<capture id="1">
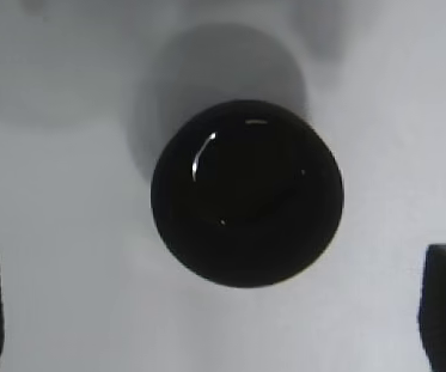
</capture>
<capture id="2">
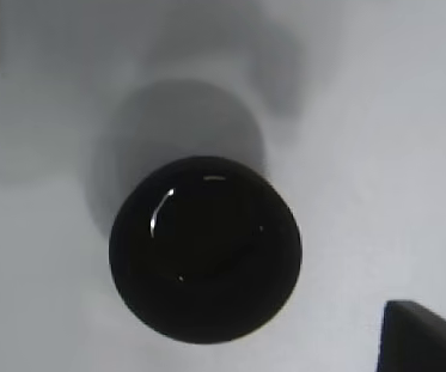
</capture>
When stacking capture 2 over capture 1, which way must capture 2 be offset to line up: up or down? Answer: up
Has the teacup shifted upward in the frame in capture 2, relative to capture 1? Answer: no
